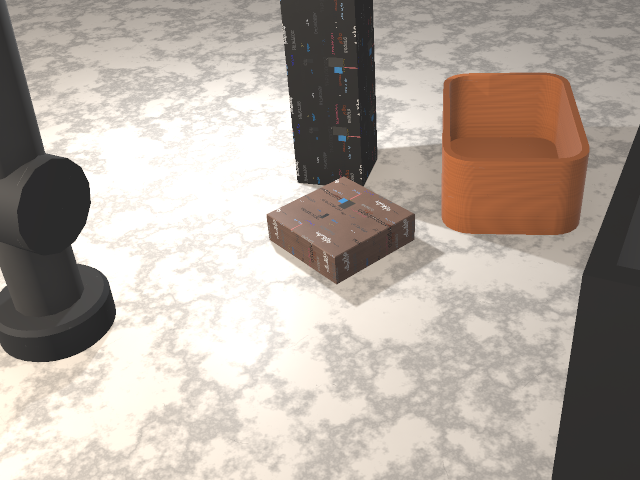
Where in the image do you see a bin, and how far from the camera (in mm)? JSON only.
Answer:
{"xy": [512, 131], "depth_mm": 922}

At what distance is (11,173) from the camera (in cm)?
58.6

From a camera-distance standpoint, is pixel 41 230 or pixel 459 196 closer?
pixel 41 230

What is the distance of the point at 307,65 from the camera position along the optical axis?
31.24 inches

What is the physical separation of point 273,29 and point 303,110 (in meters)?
0.51

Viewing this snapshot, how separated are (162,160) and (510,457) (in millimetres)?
564

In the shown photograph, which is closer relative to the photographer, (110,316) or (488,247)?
(110,316)

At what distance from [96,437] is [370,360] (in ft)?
0.72

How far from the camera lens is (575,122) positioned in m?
0.78

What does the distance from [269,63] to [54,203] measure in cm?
62.4

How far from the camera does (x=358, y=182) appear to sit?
2.803 feet

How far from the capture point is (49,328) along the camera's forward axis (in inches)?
25.40

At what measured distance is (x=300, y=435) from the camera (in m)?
0.58

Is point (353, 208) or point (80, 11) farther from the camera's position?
point (80, 11)

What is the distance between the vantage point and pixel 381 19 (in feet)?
4.25

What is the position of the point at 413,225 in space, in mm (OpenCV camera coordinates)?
(90, -14, 762)

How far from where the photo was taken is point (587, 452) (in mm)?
419

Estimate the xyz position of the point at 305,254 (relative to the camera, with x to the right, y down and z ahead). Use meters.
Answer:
(-0.014, 0.014, 0.745)
